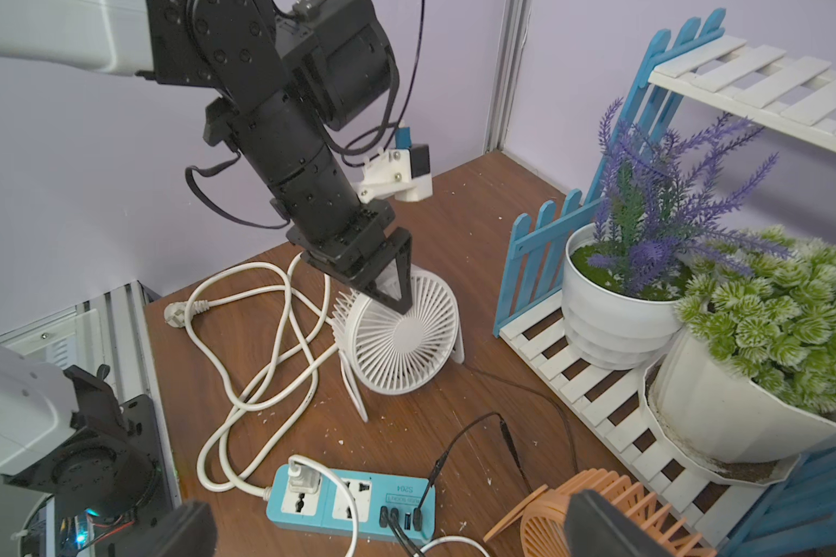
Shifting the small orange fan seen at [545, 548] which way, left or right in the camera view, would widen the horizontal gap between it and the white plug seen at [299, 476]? right
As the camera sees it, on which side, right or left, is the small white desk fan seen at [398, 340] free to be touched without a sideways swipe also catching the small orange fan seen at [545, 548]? left
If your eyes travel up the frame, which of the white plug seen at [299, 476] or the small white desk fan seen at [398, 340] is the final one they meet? the small white desk fan
